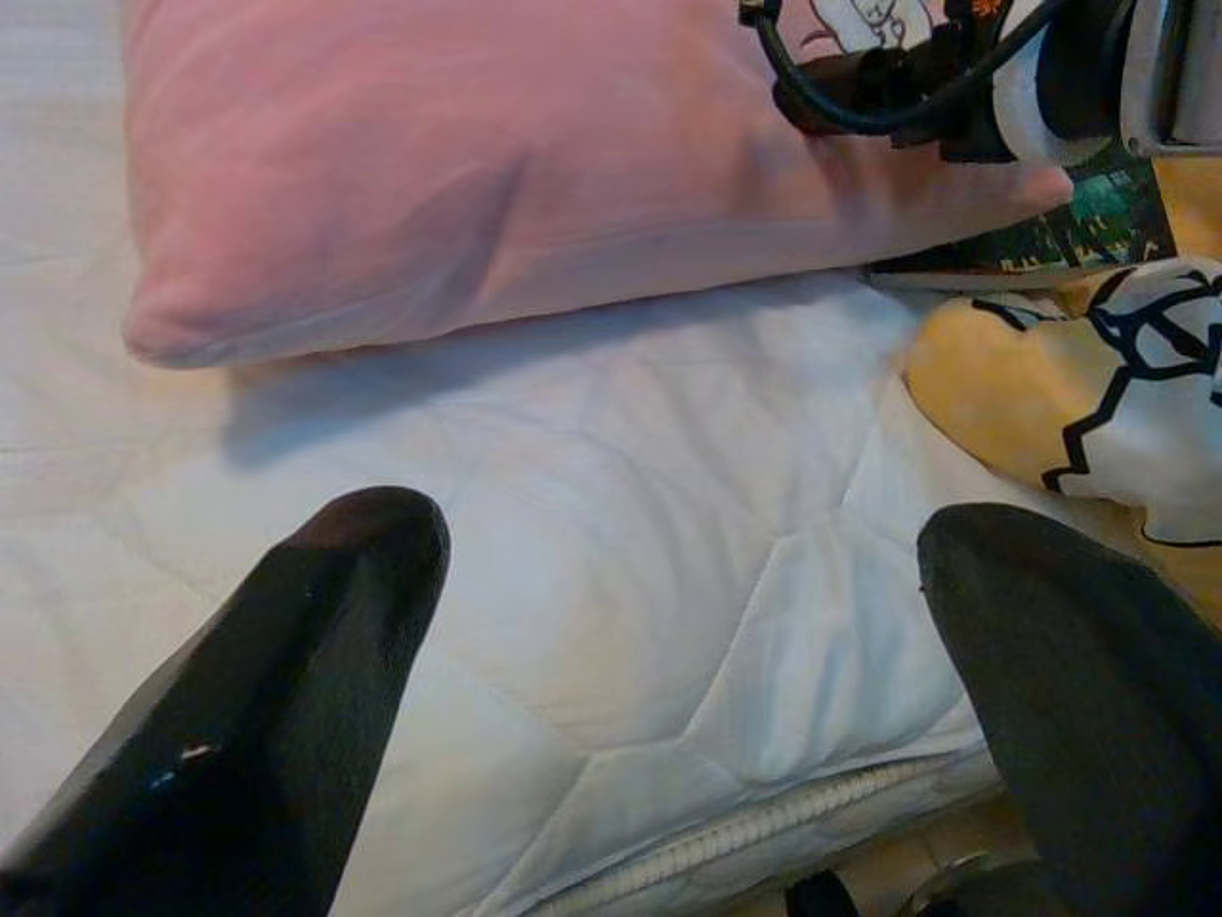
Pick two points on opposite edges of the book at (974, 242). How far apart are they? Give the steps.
Actual span: about 15.6 cm
Endpoints: (868, 269), (1162, 195)
Apparent span = sqrt((1162 - 868)^2 + (269 - 195)^2) = 303 px
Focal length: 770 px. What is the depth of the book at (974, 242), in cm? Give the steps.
Depth = focal length * actual span / apparent span = 770 * 15.6 / 303 = 39.6 cm
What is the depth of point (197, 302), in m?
0.247
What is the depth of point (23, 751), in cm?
23.8
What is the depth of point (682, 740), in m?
0.293
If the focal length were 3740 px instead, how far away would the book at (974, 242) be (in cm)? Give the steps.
Depth = focal length * actual span / apparent span = 3740 * 15.6 / 303 = 192.6 cm
